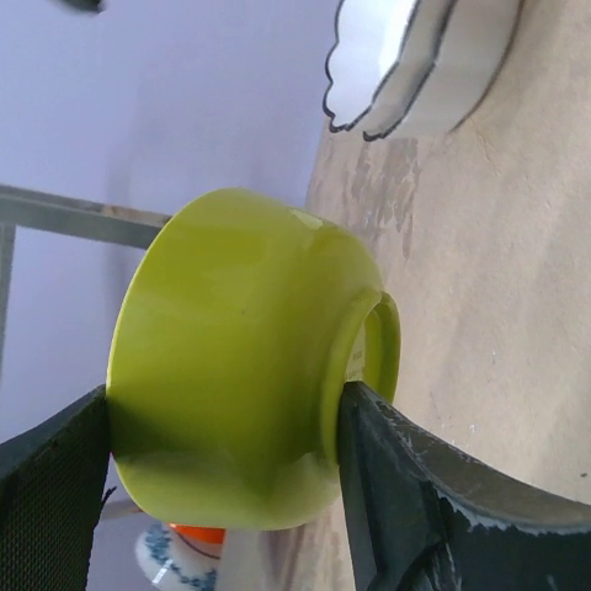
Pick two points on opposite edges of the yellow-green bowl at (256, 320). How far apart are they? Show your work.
Physical size: about 9.3 cm
Edges: (191, 524), (309, 215)
Apparent size = sqrt((309 - 191)^2 + (524 - 215)^2) = 331 px
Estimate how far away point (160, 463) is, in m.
0.14
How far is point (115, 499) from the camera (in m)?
0.74
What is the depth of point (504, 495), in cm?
7.1
